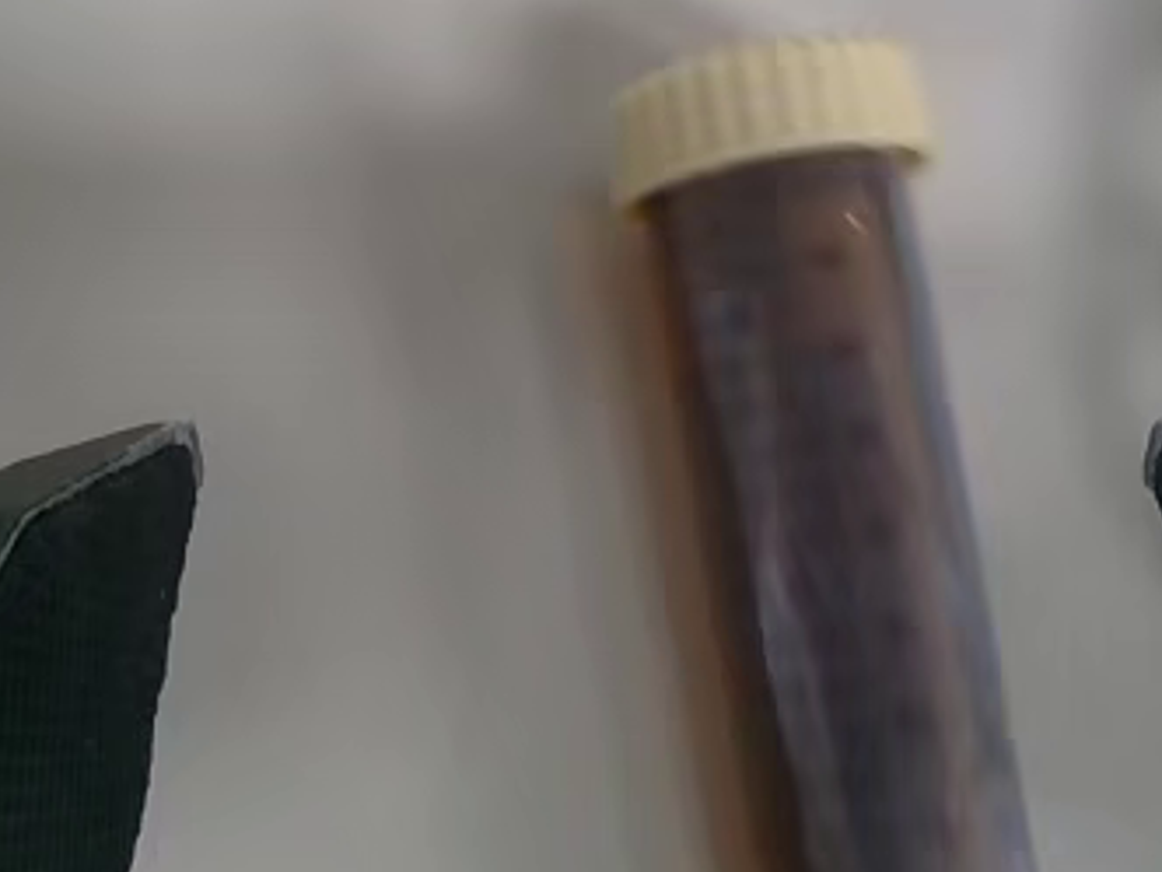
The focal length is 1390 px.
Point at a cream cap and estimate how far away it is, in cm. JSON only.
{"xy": [768, 99], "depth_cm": 14.7}
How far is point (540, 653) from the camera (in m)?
0.15
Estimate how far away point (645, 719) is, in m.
0.15
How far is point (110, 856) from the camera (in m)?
0.08
